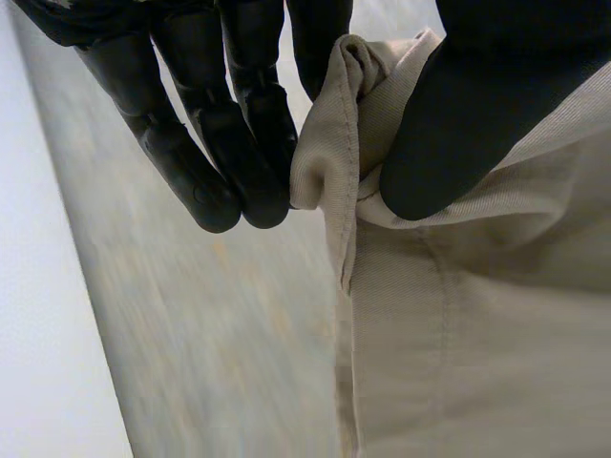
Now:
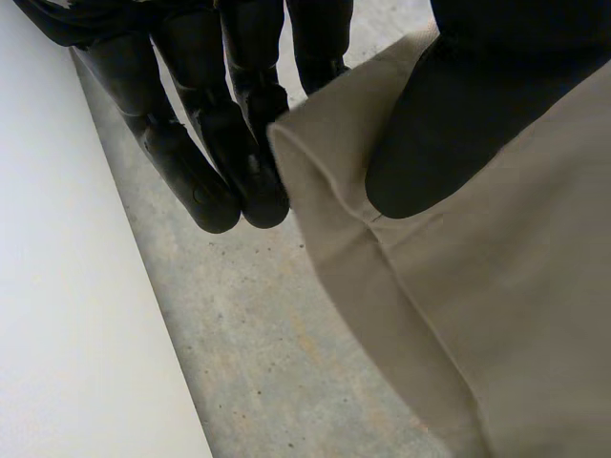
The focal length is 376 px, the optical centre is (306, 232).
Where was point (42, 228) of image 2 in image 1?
out of view
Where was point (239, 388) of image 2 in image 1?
[139, 284]
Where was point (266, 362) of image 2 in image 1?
[171, 259]
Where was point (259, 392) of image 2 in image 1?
[159, 288]
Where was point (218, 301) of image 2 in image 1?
[128, 196]
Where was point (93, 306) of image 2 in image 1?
out of view
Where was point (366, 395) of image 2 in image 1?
[265, 293]
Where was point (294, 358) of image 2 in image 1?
[199, 256]
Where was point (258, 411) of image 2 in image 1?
[156, 306]
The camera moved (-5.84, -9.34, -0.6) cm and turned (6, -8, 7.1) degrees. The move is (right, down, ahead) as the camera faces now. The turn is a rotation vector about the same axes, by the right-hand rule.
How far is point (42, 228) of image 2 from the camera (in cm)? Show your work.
Match in image 1: out of view, so can't triangulate
Estimated depth ≈ 58.1 cm
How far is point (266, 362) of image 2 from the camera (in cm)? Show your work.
Match in image 1: (171, 259)
Lens distortion: small
Without the rotation = (171, 259) rotated by (-6, 8, -7.1) degrees = (233, 310)
Parallax in y = 310 - 362 = -52 px
Pixels from centre = 310 - 232 = 78 px
Depth = (focal length · move down - pixels from centre · move ahead) / parallax = (376 · (-9.34) - 78 · (-0.6)) / (-52) = (-3511.84 - (-46.8)) / (-52) = -3465.04 / (-52) = 66.6 cm
